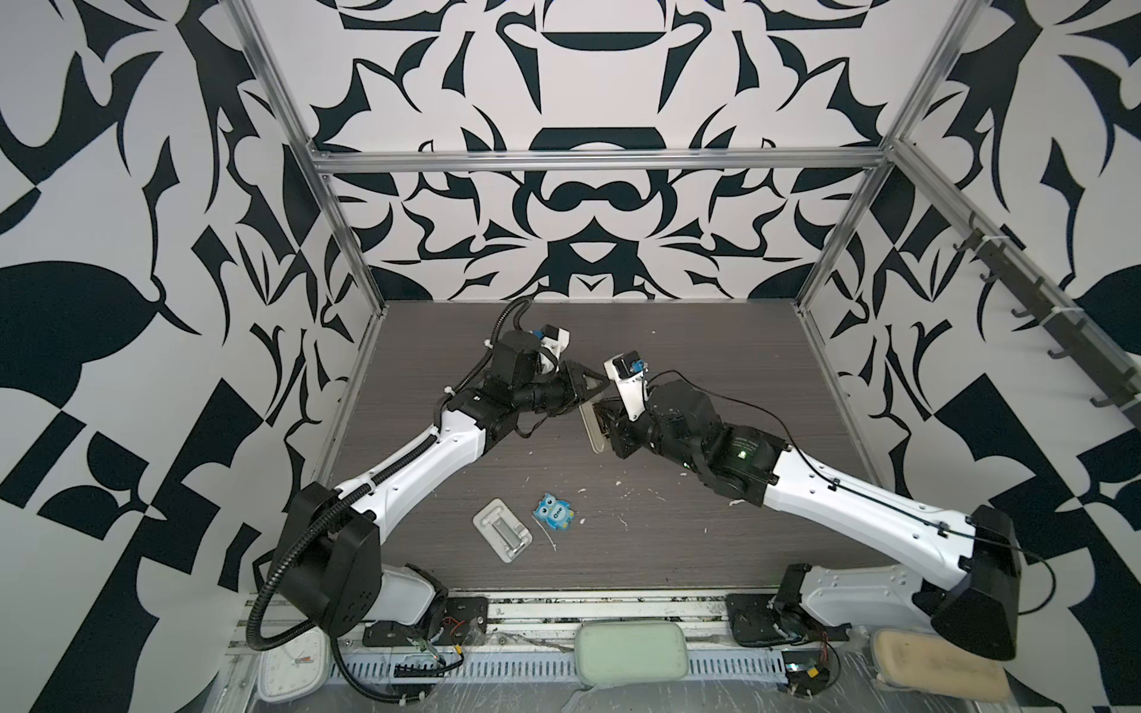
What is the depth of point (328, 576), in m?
0.416
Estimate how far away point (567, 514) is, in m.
0.851
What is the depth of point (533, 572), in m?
0.808
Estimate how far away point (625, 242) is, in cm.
112.8
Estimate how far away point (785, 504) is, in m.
0.503
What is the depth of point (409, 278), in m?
1.215
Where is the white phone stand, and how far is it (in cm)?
(508, 537), 82.1 cm
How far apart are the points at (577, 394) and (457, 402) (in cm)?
18.2
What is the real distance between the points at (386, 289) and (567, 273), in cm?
50.4
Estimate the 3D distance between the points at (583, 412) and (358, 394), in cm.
63.7
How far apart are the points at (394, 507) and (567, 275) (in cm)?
84.1
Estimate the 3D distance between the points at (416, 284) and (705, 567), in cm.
97.3
